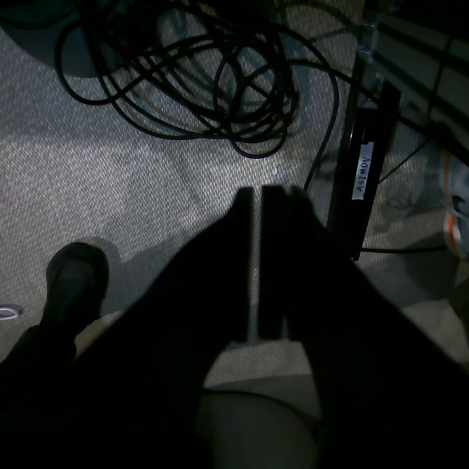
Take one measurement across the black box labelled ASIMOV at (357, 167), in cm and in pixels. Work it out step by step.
Actual span ~ 8.0 cm
Endpoints: (336, 163), (381, 173)
Span in pixels = sqrt((381 - 336)**2 + (173 - 163)**2) = 46 px
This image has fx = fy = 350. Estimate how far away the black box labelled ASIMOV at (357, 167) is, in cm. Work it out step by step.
Distance from the camera = focal length * actual span / span in pixels = 350 * 8.0 / 46 = 60.9 cm
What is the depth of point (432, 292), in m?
0.86
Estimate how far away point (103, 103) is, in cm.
60.0
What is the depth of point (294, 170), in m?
0.69
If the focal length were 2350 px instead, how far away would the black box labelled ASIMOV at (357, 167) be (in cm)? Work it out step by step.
Distance from the camera = focal length * actual span / span in pixels = 2350 * 8.0 / 46 = 408.7 cm
